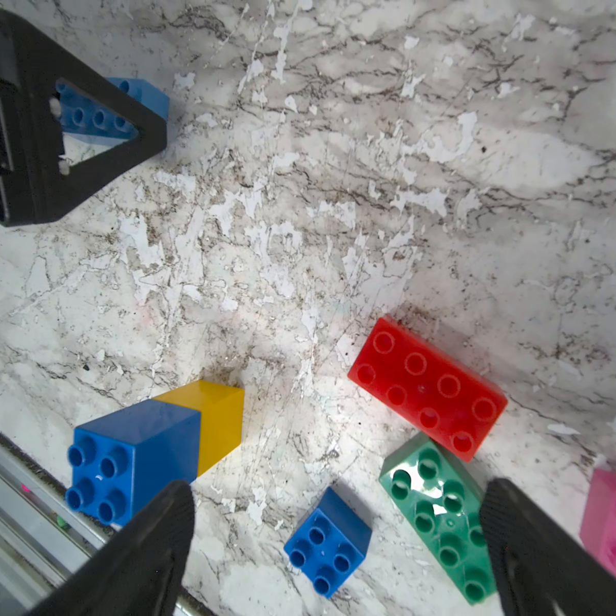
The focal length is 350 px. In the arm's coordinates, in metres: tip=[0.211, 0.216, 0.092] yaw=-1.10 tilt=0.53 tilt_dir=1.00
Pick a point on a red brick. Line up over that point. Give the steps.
Red brick: at (427, 387)
Going straight down, the gripper lands at: (378, 408)
Offset right in the image ≈ 0.025 m
Offset up in the image ≈ 0.015 m
Image right, in the arm's axes = (cos(yaw), sin(yaw)) = (cos(-1.10), sin(-1.10)) = (0.454, -0.891)
Image up, in the arm's axes = (-sin(yaw), cos(yaw)) = (0.891, 0.454)
Move = offset right × image right + offset up × image up = 0.025 × (0.454, -0.891) + 0.015 × (0.891, 0.454) = (0.025, -0.015) m
Goal = tip + move = (0.211, 0.216) + (0.025, -0.015) = (0.236, 0.201) m
Length of the move = √(0.025² + (-0.015)²) = 0.029 m
Lined up to begin with (within 0.02 m)? 0.029 ≥ 0.02, so no
